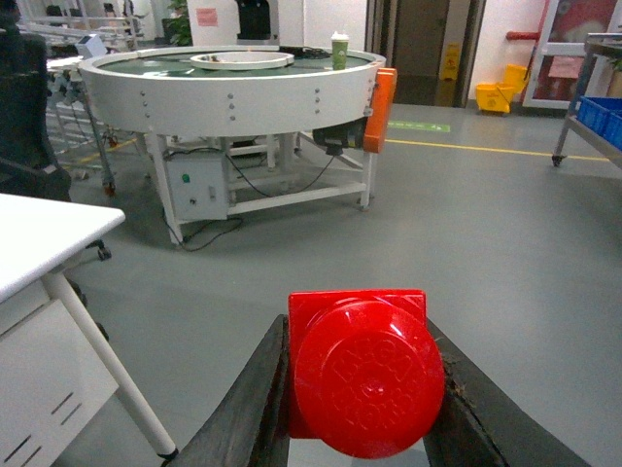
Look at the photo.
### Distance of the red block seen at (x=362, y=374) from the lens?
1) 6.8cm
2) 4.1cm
1

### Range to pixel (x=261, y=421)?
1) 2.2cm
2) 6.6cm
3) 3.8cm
2

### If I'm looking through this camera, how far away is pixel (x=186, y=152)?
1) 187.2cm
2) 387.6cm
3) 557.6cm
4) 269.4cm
1

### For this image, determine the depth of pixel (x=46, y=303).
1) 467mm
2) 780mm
2

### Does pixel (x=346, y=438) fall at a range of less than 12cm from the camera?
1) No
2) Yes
2

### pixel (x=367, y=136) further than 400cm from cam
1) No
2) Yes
1

